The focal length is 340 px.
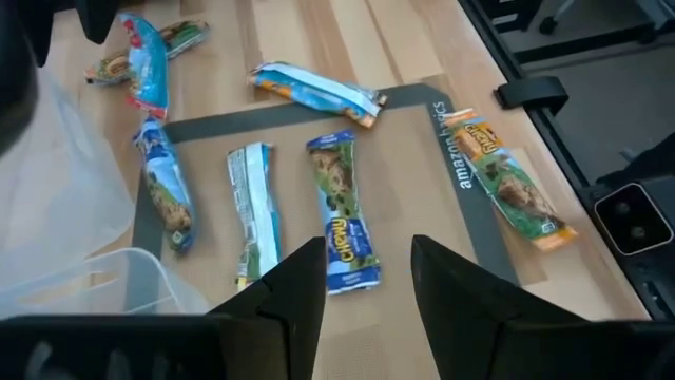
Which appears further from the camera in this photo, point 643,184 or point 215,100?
point 215,100

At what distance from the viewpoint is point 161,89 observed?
0.331m

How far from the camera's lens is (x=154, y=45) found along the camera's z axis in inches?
13.78

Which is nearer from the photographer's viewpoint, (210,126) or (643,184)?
(643,184)

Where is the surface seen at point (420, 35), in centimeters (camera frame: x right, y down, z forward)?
(8.8, -17.4, 37.5)

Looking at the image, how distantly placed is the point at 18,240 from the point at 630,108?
1.404 m

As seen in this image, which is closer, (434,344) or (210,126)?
(434,344)

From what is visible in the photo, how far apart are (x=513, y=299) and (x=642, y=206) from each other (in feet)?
0.762

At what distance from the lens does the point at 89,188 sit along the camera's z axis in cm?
30.8

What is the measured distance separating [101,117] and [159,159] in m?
0.119

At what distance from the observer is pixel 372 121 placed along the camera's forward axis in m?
0.314

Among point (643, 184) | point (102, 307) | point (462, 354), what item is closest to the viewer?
point (462, 354)

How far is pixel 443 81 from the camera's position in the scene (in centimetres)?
34.4

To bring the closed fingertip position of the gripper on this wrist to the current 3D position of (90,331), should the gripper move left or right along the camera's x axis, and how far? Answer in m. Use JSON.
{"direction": "left", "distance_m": 0.036}

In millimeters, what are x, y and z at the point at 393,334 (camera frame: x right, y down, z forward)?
(38, 101, 244)

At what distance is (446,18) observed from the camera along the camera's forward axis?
385mm

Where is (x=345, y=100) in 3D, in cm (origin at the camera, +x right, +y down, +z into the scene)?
(0.5, -8.5, 31.3)

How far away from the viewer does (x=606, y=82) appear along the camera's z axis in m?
1.083

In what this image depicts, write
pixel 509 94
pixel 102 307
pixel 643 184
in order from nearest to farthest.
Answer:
1. pixel 643 184
2. pixel 102 307
3. pixel 509 94

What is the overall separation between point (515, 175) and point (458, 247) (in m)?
0.075

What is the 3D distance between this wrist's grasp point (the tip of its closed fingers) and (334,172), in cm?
17.3

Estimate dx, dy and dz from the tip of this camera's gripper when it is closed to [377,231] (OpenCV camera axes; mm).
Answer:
(20, 12, 168)

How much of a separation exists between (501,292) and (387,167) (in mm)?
239

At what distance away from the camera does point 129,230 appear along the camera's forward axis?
0.944 feet

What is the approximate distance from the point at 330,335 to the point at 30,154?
0.337 m

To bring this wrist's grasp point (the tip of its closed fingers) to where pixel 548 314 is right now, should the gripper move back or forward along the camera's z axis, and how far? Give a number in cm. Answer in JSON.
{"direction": "back", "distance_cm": 5.0}

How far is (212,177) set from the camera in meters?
0.307
